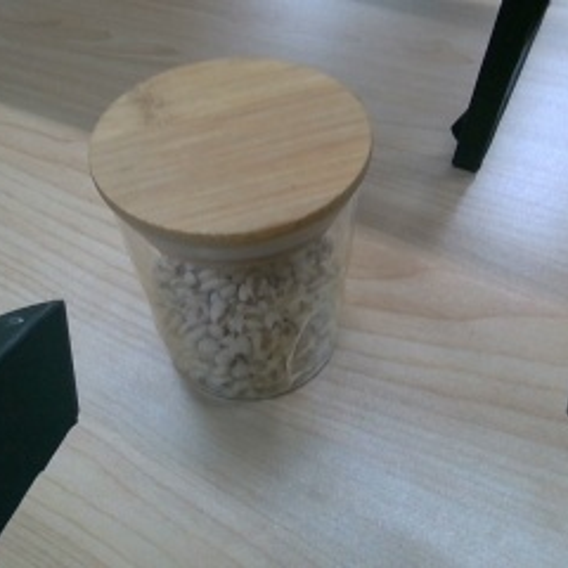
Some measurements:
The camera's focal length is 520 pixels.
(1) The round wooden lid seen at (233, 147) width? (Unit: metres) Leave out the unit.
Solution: 0.070
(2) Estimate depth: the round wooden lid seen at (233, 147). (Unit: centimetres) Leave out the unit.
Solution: 13.0
